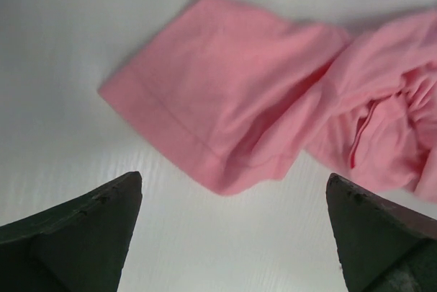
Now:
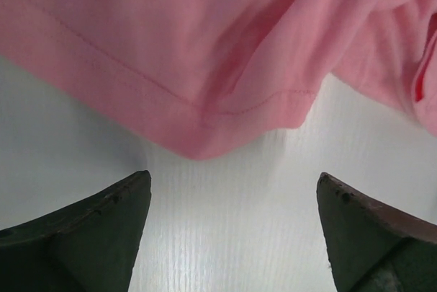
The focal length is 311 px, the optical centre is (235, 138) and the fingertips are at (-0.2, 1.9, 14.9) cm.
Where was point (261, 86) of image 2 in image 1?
[265, 152]
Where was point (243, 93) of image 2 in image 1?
[254, 155]
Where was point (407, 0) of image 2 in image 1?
[346, 111]
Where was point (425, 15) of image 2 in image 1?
[355, 119]
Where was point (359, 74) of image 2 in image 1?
[318, 149]
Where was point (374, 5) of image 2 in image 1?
[330, 113]
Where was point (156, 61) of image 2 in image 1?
[206, 131]
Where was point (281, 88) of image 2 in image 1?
[277, 153]
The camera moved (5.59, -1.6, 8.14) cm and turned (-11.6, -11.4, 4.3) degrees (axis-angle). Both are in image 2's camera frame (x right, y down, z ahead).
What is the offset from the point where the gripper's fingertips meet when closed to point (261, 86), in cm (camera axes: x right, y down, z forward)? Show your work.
In image 1: (265, 152)
Lens distortion: small
With the camera's turn undone = (265, 152) rotated by (11.6, 11.4, -4.3) degrees = (329, 83)
Shift in x = 329 − 261 = 68 px
Pixels from centre = 329 − 235 = 94 px
Depth = (focal length × move right − pixels from centre × move ahead) ÷ shift = (311 × 5.59 − 94 × 8.14) ÷ 68 = (1738.49 − 765.16) ÷ 68 = 973.33 ÷ 68 = 14.3 cm
Right of the camera = (x − centre x) × depth ÷ focal length = (261 − 235) × 14.3 ÷ 311 = 1.2 cm
Down from the camera = (y − centre y) × depth ÷ focal length = (86 − 138) × 14.3 ÷ 311 = -2.4 cm
Offset = (right, down, depth) − fingertips = (1.2, -2.4, 14.3) − (-0.2, 1.9, 14.9) = (1.4, -4.3, -0.6) cm
Between the fingers? no
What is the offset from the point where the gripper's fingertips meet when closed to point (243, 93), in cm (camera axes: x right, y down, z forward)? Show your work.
In image 1: (254, 155)
Lens distortion: small
With the camera's turn undone = (254, 155) rotated by (11.6, 11.4, -4.3) degrees = (317, 87)
Shift in x = 317 − 243 = 74 px
Pixels from centre = 317 − 235 = 82 px
Depth = (focal length × move right − pixels from centre × move ahead) ÷ shift = (311 × 5.59 − 82 × 8.14) ÷ 74 = (1738.49 − 667.48) ÷ 74 = 1071.01 ÷ 74 = 14.5 cm
Right of the camera = (x − centre x) × depth ÷ focal length = (243 − 235) × 14.5 ÷ 311 = 0.4 cm
Down from the camera = (y − centre y) × depth ÷ focal length = (93 − 138) × 14.5 ÷ 311 = -2.1 cm
Offset = (right, down, depth) − fingertips = (0.4, -2.1, 14.5) − (-0.2, 1.9, 14.9) = (0.6, -4.0, -0.4) cm
Between the fingers? no
